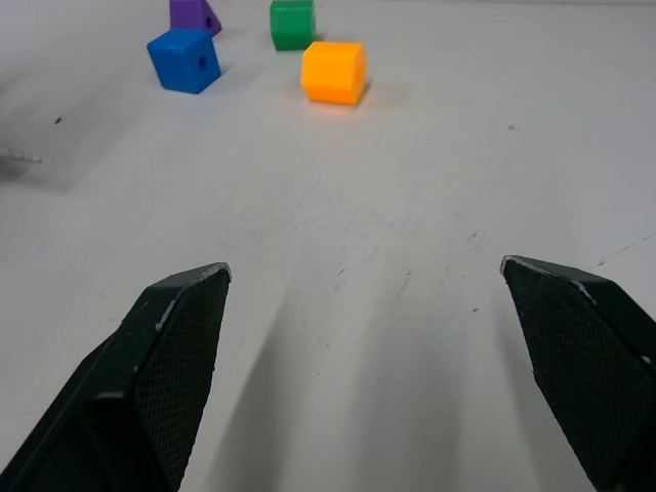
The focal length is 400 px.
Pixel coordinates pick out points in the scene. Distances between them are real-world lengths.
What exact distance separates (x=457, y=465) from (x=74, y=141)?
25.1 centimetres

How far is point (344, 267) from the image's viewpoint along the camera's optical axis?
157 millimetres

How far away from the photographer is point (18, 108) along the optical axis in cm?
26.7

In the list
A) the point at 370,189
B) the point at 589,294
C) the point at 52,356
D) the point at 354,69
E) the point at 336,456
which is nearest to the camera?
the point at 589,294

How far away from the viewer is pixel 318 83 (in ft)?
0.745

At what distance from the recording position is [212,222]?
0.178m

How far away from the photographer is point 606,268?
0.148m

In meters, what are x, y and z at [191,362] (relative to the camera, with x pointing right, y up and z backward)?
(-0.026, -0.023, -0.076)

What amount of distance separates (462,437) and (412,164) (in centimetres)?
12.8

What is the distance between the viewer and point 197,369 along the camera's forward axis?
0.079 meters

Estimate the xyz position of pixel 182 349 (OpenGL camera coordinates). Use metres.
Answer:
(-0.026, -0.019, -0.072)

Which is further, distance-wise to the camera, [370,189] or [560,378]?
[370,189]

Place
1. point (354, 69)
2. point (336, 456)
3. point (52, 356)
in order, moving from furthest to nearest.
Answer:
point (354, 69), point (52, 356), point (336, 456)

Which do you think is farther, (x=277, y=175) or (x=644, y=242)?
(x=277, y=175)

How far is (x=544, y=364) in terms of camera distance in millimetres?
84

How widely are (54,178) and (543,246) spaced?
23.5cm

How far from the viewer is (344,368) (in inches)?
5.04

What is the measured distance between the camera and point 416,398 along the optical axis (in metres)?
0.120

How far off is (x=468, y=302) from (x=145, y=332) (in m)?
0.111

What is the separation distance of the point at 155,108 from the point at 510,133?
8.43 inches

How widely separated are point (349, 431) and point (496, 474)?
4.0 cm

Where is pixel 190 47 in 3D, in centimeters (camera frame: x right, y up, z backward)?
(-8.4, 12.0, -24.6)

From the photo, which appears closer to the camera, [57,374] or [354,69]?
[57,374]
